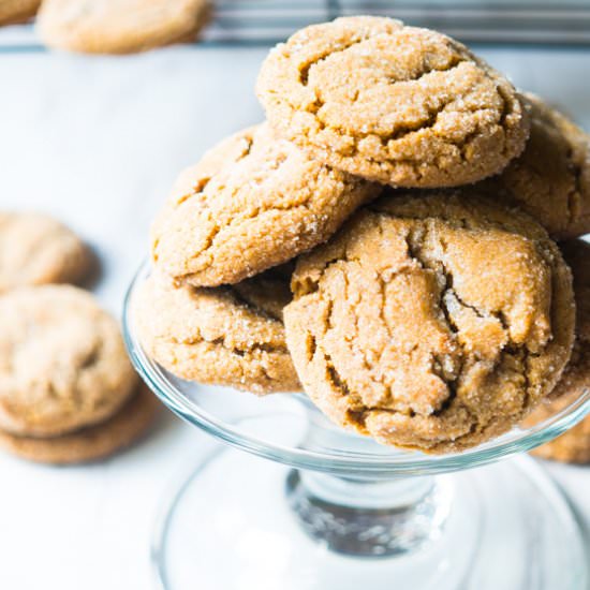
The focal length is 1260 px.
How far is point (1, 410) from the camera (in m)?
0.416
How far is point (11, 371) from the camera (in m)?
0.424
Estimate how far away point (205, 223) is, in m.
0.309
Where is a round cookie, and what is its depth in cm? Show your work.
Location: (432, 322)
Endpoints: (289, 348), (572, 296)
Span in pixels = sqrt((572 - 289)^2 + (348 - 296)^2) = 288 px
True span ≈ 6.8 cm
Depth = focal length * true span / span in pixels = 1260 * 6.8 / 288 = 29.8 cm
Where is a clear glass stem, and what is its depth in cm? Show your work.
Location: (365, 503)
Endpoints: (288, 475), (440, 531)
Span in pixels = sqrt((440 - 288)^2 + (531 - 475)^2) = 162 px
True span ≈ 5.2 cm
Depth = focal length * true span / span in pixels = 1260 * 5.2 / 162 = 40.4 cm
